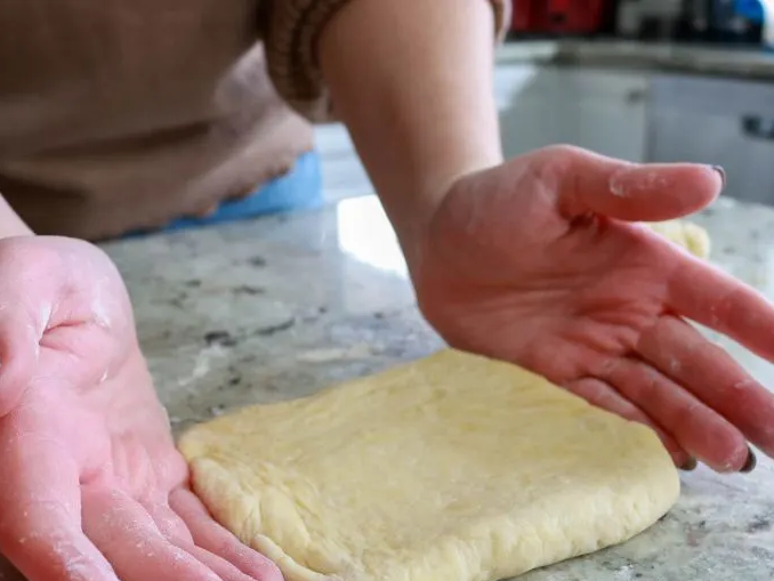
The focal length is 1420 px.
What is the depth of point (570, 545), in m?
0.57
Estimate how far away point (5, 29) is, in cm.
83.4
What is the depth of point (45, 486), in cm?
52.3
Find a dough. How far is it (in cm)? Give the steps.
Position in the image: (428, 483)
Edges: (200, 493), (677, 473)
Apparent span = sqrt((677 - 200)**2 + (493 - 473)**2) = 477 px
Real span ~ 20.0 cm
Distance = focal length * real span / apparent span = 1420 * 20.0 / 477 = 59.5 cm
